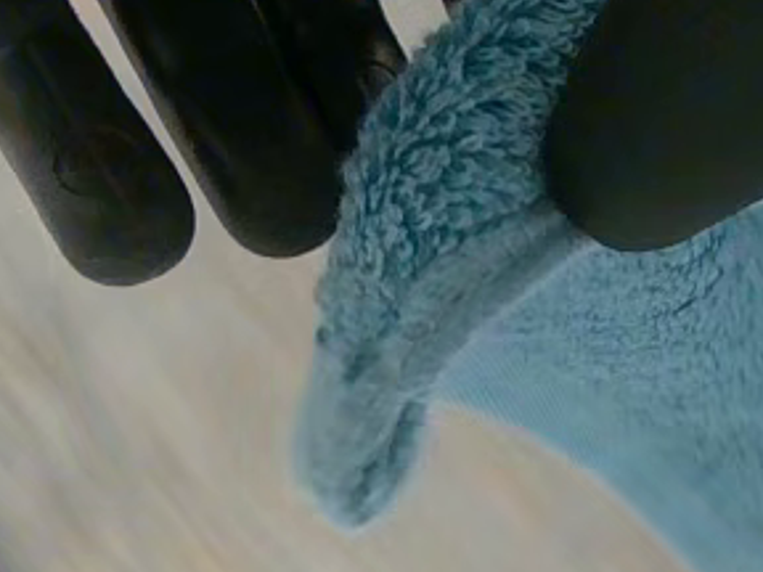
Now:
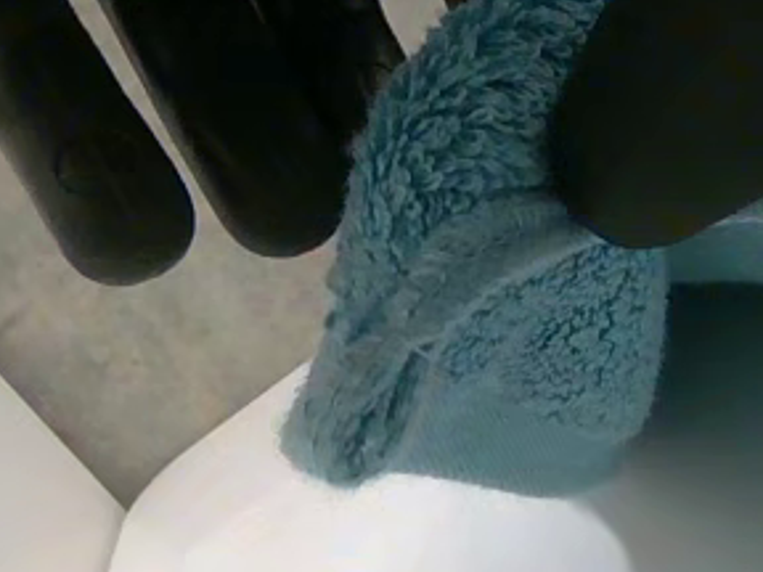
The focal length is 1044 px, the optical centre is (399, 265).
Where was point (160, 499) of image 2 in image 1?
out of view
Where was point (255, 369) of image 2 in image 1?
out of view
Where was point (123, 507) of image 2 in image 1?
out of view
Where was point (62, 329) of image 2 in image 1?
out of view
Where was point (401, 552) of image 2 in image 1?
out of view
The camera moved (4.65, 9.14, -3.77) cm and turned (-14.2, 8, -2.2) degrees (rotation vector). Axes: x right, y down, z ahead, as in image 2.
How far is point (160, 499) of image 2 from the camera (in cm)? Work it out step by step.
In image 1: out of view, so can't triangulate
Estimated depth ≈ 64.4 cm
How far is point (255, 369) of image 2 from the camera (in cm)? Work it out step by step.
In image 1: out of view, so can't triangulate
Estimated depth ≈ 68.4 cm
